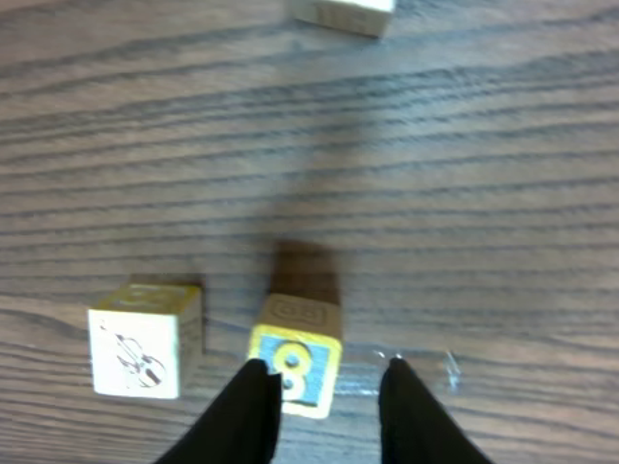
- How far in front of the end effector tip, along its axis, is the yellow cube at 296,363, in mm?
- ~37 mm.
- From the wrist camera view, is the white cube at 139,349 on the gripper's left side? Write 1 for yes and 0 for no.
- 1
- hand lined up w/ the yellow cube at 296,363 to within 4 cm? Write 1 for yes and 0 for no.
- 1
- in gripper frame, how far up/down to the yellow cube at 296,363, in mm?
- 29 mm down.
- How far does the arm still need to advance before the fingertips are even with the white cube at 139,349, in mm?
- ~41 mm.
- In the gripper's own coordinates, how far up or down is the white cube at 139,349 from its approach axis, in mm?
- 26 mm down.
